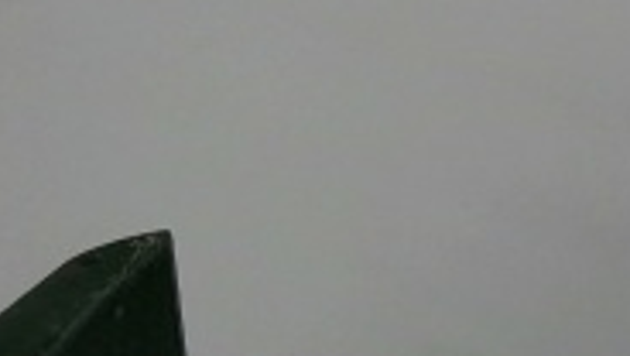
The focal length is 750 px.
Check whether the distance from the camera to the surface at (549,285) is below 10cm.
Nope.

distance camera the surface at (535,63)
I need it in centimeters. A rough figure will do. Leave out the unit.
30

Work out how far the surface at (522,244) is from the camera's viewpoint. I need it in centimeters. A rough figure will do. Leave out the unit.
23

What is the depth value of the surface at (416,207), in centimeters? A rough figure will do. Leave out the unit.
26

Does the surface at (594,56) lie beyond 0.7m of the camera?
Nope.

